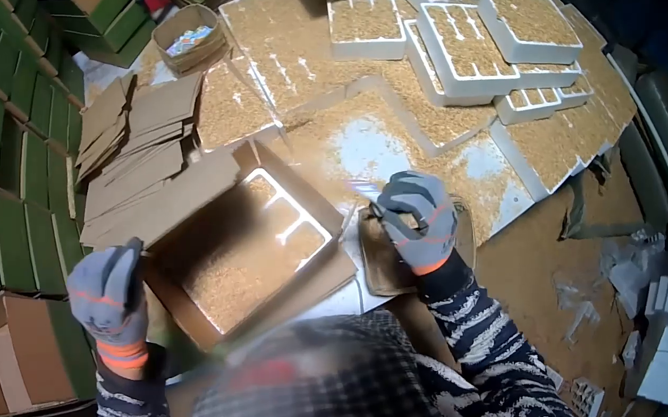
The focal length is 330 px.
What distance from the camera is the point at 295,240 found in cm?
52.8

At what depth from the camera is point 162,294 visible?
493mm

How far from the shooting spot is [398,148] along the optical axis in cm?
78.5

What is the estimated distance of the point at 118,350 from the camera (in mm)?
283

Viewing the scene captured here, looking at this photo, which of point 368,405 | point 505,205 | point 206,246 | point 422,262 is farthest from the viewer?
point 505,205

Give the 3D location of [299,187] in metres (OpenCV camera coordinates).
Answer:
(-0.058, -0.036, 0.559)

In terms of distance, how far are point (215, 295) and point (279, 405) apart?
263mm

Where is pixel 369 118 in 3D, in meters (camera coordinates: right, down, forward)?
(0.094, -0.227, 0.809)

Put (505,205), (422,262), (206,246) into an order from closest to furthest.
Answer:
(422,262)
(206,246)
(505,205)

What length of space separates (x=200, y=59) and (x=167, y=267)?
1.916 ft

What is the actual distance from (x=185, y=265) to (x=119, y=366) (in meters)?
0.245

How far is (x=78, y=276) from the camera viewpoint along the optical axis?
252mm

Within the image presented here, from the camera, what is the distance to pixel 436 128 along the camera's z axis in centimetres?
71.9

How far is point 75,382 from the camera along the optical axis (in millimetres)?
367

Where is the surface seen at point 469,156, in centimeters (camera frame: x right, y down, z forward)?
(35.4, -12.5, 79.2)

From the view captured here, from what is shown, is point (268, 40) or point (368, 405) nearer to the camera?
point (368, 405)

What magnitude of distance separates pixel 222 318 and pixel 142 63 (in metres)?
0.857

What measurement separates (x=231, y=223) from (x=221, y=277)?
0.303 ft

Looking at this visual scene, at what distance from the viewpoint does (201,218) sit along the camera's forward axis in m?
0.528

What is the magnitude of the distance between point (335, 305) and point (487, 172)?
499mm

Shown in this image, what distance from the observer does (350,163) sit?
783 millimetres

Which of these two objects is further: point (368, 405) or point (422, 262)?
point (422, 262)

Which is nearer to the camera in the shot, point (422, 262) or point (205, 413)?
point (205, 413)
